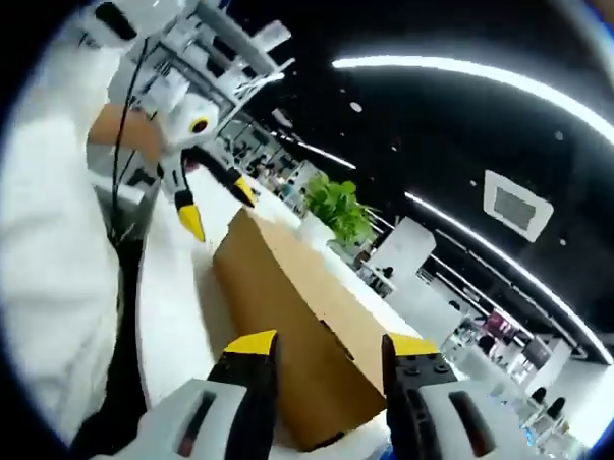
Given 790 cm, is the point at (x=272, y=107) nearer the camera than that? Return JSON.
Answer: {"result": true}
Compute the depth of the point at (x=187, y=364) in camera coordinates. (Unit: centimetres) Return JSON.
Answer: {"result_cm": 12.5}
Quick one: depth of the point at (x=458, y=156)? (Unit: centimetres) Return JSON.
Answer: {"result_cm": 217.8}
